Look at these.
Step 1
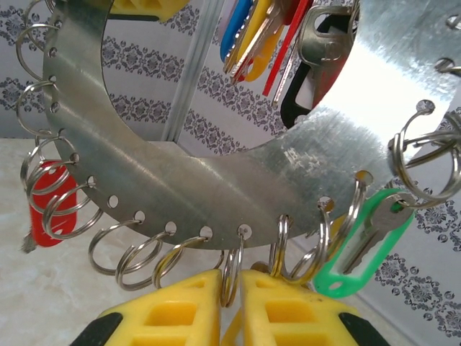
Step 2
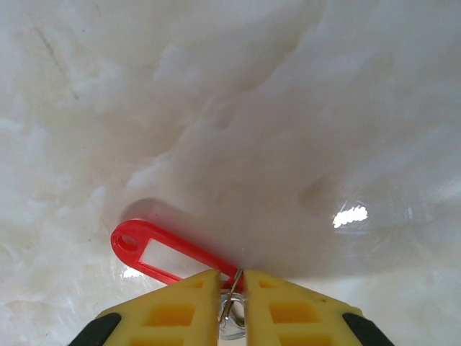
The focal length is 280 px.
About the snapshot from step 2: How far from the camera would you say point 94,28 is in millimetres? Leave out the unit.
78
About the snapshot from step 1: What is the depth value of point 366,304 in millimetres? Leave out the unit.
536
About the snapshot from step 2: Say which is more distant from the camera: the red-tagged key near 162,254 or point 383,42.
red-tagged key near 162,254
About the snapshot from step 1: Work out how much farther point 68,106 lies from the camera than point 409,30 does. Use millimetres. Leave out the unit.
29
